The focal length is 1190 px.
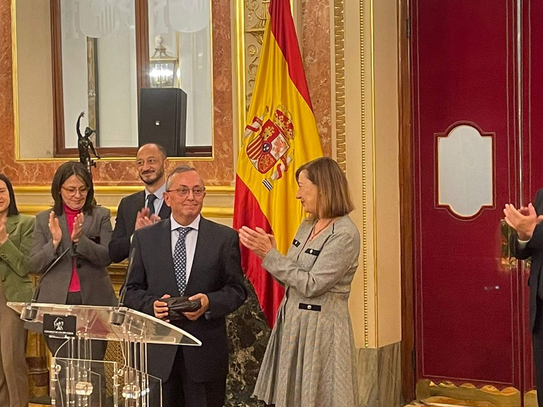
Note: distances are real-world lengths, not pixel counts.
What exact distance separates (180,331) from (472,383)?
3.53 metres

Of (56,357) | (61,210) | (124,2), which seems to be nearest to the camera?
(56,357)

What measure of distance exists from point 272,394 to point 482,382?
2644mm

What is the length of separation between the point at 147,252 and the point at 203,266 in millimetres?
268

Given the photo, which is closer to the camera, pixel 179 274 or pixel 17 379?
pixel 179 274

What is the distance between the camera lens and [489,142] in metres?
7.29

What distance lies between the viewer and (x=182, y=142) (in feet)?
25.8

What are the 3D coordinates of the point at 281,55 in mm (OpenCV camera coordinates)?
(59, -879, 7063)

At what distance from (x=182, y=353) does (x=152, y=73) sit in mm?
3279

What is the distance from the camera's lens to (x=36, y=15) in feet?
27.7

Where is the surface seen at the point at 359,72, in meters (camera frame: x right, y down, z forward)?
(0.53, -0.79, 7.14)

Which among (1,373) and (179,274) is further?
(1,373)

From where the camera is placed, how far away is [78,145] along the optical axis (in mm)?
8334

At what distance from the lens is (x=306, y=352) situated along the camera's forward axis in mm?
4985

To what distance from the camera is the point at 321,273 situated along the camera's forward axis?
4.97m

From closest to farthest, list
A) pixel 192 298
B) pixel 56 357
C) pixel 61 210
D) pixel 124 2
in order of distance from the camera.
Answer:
pixel 56 357 → pixel 192 298 → pixel 61 210 → pixel 124 2

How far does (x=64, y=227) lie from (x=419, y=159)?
236cm

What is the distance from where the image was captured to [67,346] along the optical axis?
4274 mm

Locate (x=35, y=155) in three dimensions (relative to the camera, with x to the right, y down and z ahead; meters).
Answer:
(-1.65, -0.33, 8.37)

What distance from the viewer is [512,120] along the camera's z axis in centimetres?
721

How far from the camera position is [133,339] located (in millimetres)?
4368

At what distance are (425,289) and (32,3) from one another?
3.42 meters
